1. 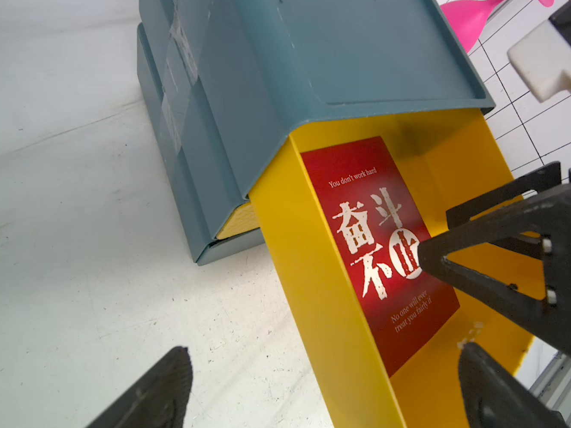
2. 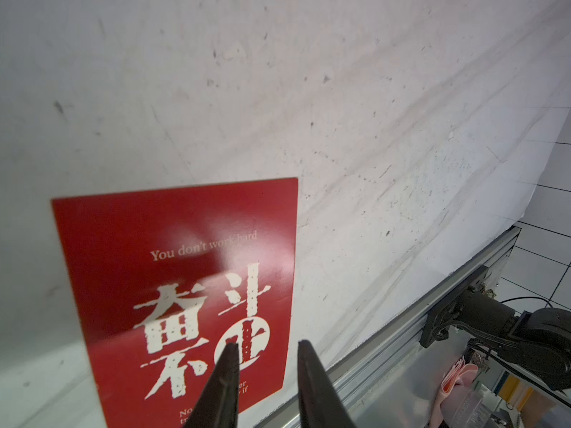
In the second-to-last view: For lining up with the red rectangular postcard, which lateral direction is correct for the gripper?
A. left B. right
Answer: B
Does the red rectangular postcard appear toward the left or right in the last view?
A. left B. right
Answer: A
